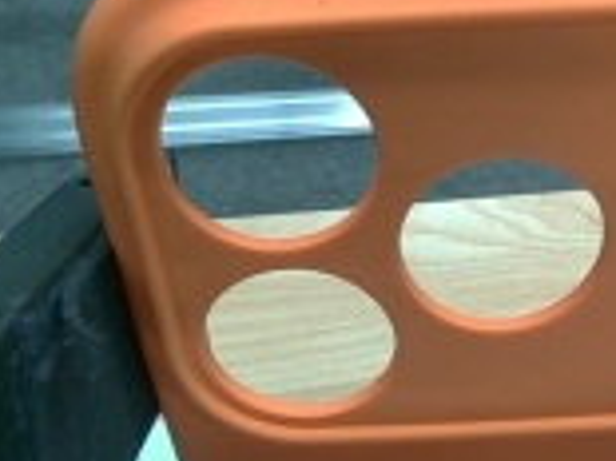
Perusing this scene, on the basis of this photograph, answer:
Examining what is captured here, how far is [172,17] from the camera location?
67 mm

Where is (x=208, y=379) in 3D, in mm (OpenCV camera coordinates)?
(-9, 14, 87)

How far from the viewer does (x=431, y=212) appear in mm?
407

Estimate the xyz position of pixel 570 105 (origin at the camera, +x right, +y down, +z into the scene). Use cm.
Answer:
(2.1, -1.0, 6.7)

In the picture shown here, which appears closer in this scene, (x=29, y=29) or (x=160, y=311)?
(x=160, y=311)

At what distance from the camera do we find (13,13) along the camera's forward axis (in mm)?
1504

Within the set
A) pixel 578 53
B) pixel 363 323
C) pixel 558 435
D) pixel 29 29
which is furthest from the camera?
pixel 29 29

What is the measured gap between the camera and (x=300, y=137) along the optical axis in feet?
4.492

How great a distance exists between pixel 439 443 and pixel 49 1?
156.1 centimetres

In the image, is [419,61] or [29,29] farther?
[29,29]

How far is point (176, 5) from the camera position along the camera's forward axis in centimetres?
6.7

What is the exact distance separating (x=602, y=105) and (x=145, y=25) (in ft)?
0.119

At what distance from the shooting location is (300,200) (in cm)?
130.1

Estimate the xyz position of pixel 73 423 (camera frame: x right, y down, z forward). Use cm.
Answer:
(-2.0, 1.6, 7.7)

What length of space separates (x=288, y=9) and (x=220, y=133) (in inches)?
51.58

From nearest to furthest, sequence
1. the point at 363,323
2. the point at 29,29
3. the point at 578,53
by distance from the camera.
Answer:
the point at 578,53 < the point at 363,323 < the point at 29,29

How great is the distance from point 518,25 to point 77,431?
0.166ft

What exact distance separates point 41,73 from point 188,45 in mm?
1442

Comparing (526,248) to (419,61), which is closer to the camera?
(419,61)

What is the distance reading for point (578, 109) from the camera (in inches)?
2.63

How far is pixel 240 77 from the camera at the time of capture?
142.8 centimetres

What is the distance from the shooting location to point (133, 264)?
0.081 meters

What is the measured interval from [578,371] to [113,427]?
1.74 inches
